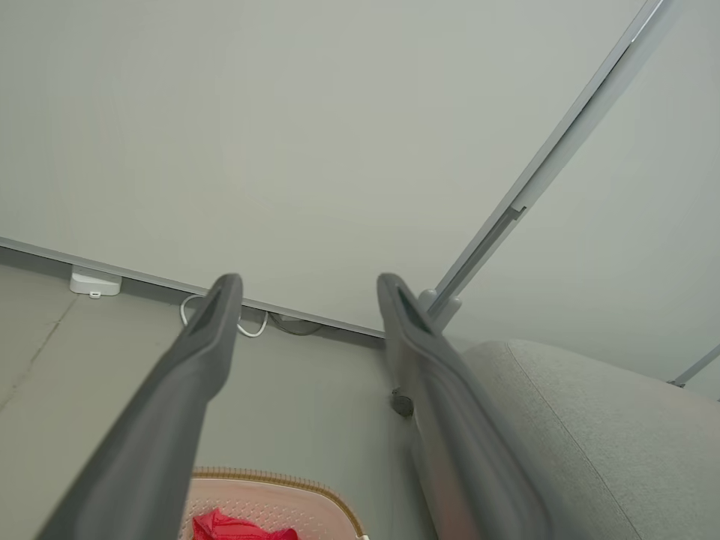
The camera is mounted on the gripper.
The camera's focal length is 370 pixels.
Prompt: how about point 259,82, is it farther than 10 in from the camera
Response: yes

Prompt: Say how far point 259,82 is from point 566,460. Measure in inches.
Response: 27.2 in

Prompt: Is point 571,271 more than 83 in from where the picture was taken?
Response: no

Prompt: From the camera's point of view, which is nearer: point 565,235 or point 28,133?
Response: point 28,133

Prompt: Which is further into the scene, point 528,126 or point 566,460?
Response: point 528,126

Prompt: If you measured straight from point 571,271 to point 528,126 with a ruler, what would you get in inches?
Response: 16.9 in

